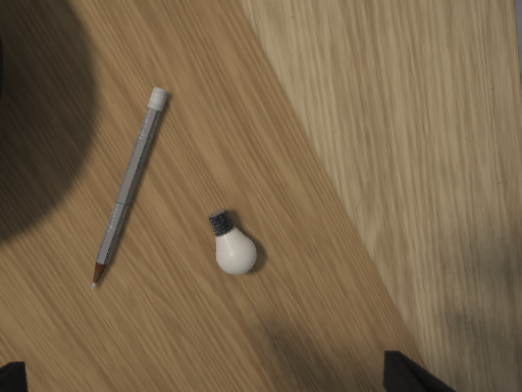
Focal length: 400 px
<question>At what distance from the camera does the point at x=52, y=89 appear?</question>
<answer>21.3 cm.</answer>
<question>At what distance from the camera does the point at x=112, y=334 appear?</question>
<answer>23.8 cm.</answer>
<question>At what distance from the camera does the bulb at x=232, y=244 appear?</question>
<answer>21.0 cm.</answer>
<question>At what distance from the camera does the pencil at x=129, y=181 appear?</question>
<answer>21.5 cm.</answer>
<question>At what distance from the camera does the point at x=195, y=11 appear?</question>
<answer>20.9 cm.</answer>
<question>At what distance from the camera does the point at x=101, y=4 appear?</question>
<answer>20.7 cm.</answer>
